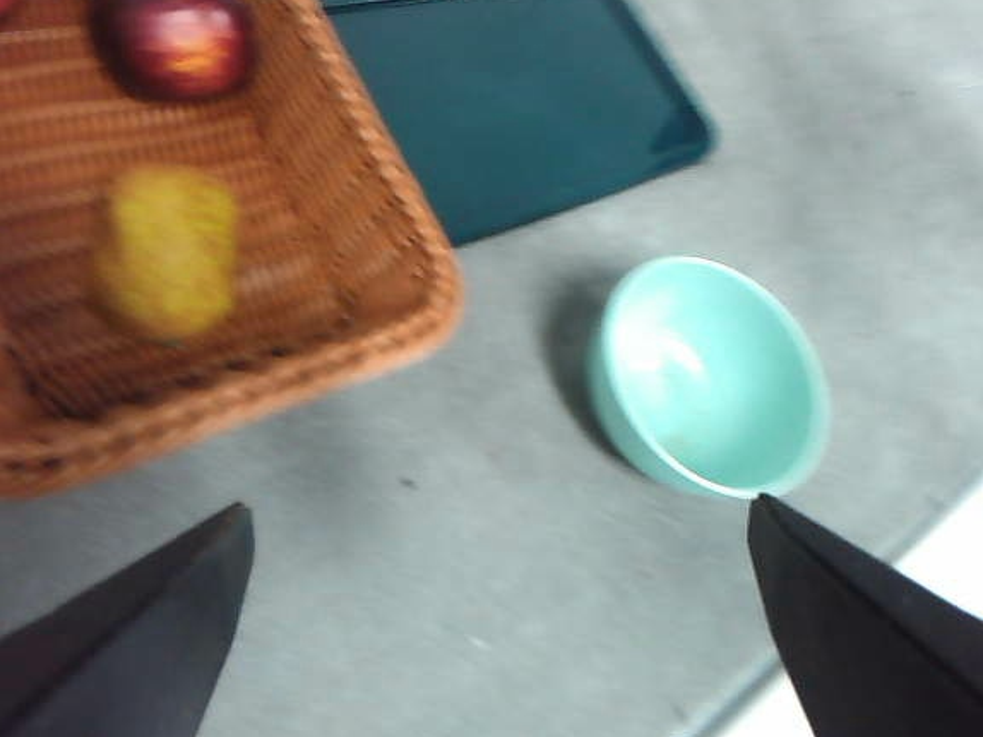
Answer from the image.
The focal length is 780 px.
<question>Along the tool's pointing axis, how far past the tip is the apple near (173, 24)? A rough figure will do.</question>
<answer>about 24 cm</answer>
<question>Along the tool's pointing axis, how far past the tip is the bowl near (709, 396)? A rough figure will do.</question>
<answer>about 28 cm</answer>
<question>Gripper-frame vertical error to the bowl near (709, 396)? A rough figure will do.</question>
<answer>11 cm down</answer>
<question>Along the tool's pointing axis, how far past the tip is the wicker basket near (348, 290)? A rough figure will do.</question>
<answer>about 23 cm</answer>
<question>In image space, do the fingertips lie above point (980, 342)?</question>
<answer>no</answer>
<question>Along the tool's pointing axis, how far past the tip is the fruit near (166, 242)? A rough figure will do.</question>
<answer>about 17 cm</answer>
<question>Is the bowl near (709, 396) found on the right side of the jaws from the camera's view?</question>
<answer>yes</answer>
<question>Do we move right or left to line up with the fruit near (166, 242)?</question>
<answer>left</answer>
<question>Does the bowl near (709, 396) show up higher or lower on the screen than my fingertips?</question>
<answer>higher</answer>
